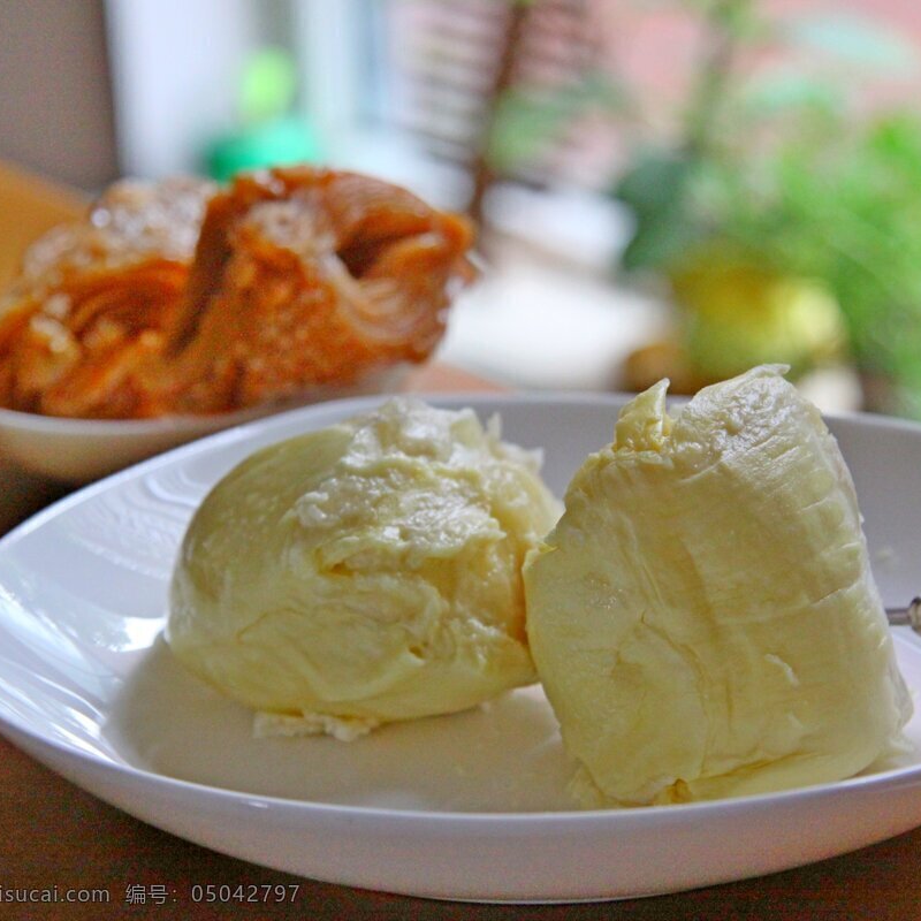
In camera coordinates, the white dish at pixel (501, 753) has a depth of 14.1 in.
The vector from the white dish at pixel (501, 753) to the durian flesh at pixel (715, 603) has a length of 1.9 in.
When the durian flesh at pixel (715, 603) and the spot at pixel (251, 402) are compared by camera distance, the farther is the spot at pixel (251, 402).
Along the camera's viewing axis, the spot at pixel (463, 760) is 14.0 in out.
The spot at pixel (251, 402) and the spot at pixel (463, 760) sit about 5.1 in from each other.
